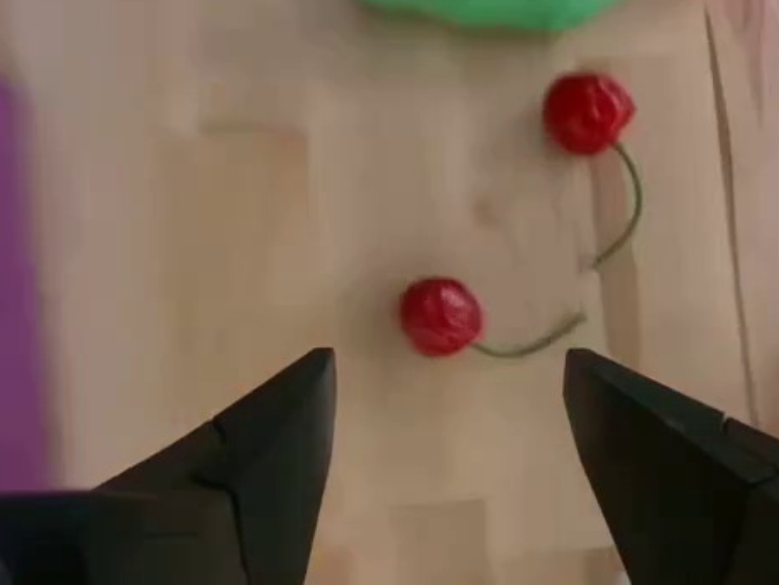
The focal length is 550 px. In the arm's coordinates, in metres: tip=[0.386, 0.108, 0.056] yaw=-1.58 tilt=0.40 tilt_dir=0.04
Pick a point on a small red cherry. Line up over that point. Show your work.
Small red cherry: pixel (439, 306)
Spot straight below the gripper: (453, 349)
Error right in the picture ≈ -0.004 m
Error up in the picture ≈ 0.013 m
Picture right, in the arm's axes = (cos(yaw), sin(yaw)) = (cos(-1.58), sin(-1.58)) = (-0.009, -1.000)
Picture up, in the arm's axes = (-sin(yaw), cos(yaw)) = (1.000, -0.009)
Move = error right × picture right + error up × picture up = -0.004 × (-0.009, -1.000) + 0.013 × (1.000, -0.009) = (0.013, 0.004) m
Goal = tip + move = (0.386, 0.108) + (0.013, 0.004) = (0.399, 0.112) m
Length of the move = √(0.013² + 0.004²) = 0.014 m
Lined up before the move (within 0.02 m)? 0.014 < 0.02, so yes
